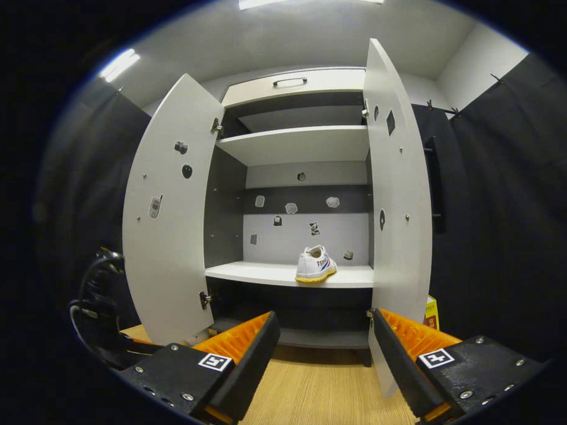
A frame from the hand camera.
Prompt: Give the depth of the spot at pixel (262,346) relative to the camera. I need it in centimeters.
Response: 10.2 cm

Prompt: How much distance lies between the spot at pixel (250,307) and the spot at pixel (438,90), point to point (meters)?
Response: 2.883 m

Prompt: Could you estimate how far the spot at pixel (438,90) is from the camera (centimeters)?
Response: 133.4 cm

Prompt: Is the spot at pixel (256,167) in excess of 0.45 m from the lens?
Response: yes

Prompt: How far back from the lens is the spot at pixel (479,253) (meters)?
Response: 0.563 m

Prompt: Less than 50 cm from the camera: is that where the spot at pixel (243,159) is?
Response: no

